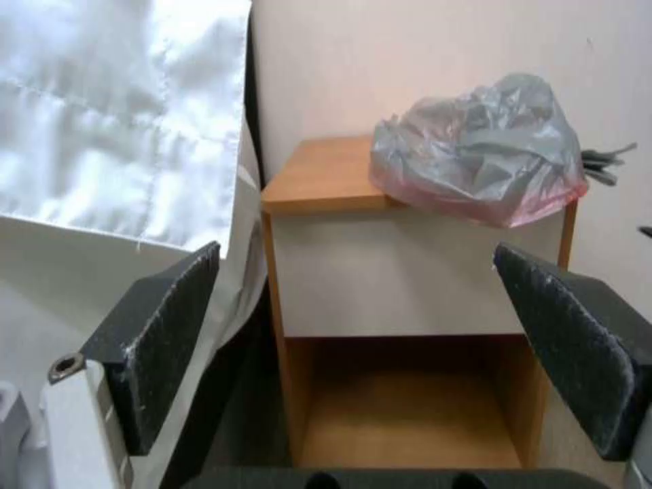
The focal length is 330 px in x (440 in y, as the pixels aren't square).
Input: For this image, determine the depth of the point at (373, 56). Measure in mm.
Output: 659 millimeters
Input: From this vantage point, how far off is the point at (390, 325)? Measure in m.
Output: 0.457 meters
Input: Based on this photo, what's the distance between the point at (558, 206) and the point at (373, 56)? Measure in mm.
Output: 462 millimeters
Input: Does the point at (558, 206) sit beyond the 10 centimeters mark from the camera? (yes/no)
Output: yes
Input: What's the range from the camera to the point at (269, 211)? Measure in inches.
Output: 16.5 inches
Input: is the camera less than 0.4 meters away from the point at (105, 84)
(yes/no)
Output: yes
